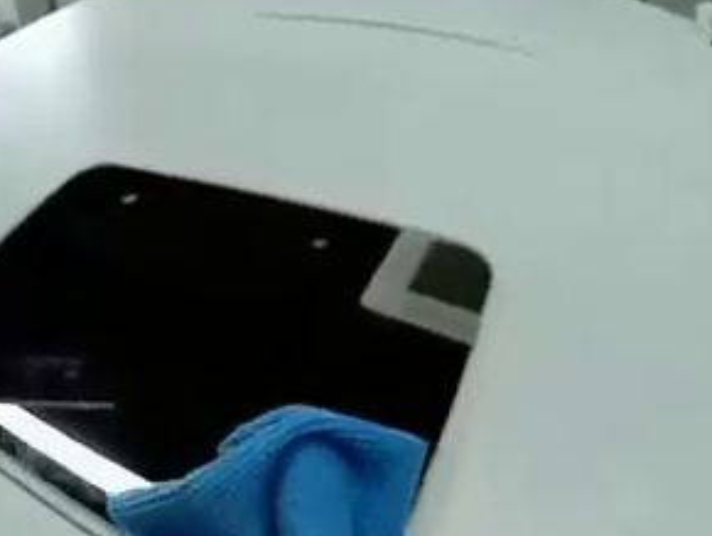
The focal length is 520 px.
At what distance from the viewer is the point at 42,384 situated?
6.31 inches

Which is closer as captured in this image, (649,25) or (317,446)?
(317,446)

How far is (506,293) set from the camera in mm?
205

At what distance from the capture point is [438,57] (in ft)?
1.351

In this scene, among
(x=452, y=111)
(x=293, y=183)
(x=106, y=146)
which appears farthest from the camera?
(x=452, y=111)

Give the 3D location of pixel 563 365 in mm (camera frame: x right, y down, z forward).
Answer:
(78, 34, 179)

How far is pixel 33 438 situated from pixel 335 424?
0.108 metres

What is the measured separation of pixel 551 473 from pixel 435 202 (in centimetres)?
14.2

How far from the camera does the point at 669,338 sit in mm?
191

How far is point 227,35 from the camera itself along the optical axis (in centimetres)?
46.7

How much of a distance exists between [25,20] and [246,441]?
4.864 meters

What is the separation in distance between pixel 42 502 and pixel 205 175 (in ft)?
0.608

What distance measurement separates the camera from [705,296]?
0.692ft

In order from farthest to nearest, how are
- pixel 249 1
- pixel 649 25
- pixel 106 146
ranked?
pixel 649 25 → pixel 249 1 → pixel 106 146

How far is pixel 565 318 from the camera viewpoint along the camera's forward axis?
0.196 metres

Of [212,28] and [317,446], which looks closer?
[317,446]

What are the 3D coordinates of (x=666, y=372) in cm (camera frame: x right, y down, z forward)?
(12.5, 3.7, 17.7)

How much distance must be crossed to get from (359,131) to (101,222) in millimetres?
156

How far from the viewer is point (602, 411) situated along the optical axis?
0.164 metres

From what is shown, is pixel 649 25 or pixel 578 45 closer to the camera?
pixel 578 45

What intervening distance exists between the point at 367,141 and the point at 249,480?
223mm

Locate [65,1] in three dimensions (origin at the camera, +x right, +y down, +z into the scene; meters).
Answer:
(-2.396, -2.431, 3.564)

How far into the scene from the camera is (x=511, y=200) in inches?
10.06
